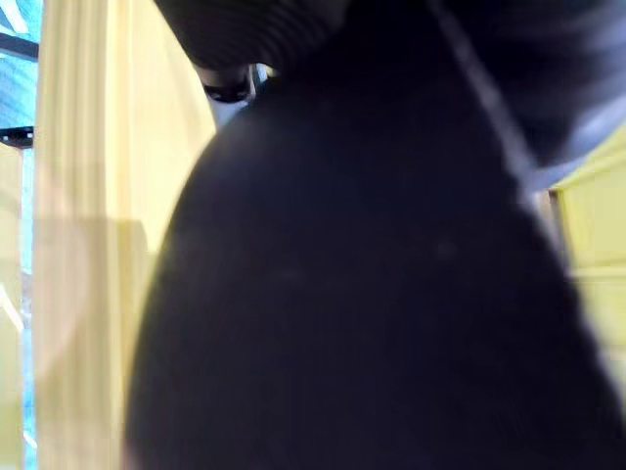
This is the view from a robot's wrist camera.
Pixel (245, 135) appears at a camera distance of 0.063 m.
Pixel (189, 222) is at a depth of 0.065 m.
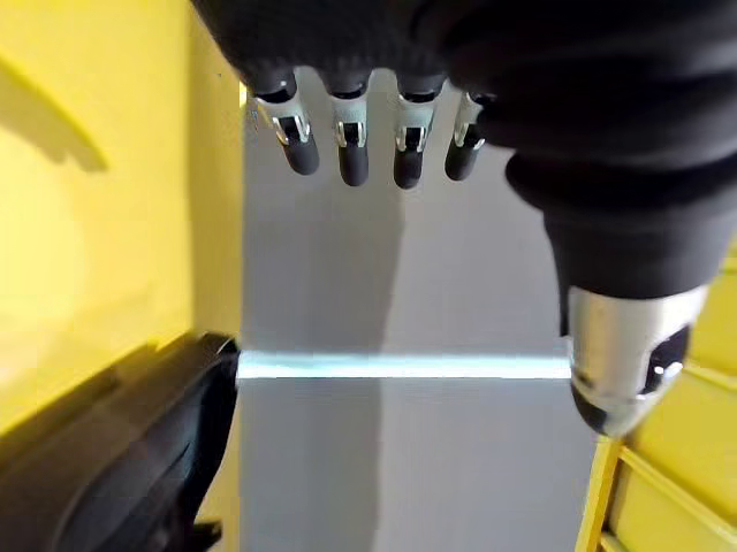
Pixel (47, 423) appears at a camera distance of 0.163 m.
Pixel (245, 408) is at a depth of 0.834 m.
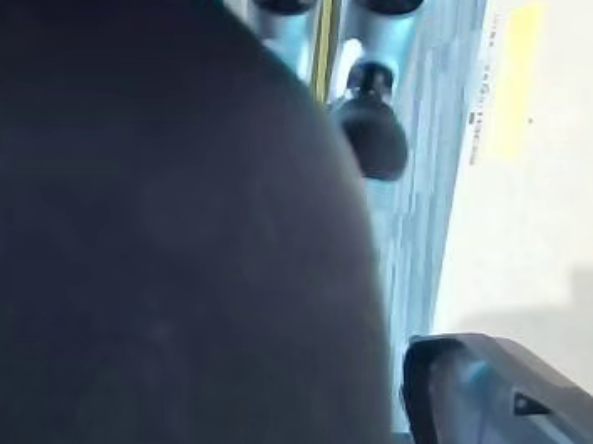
Pixel (243, 92) appears at a camera distance of 0.085 m.
Pixel (111, 12) is at a depth of 0.076 m.
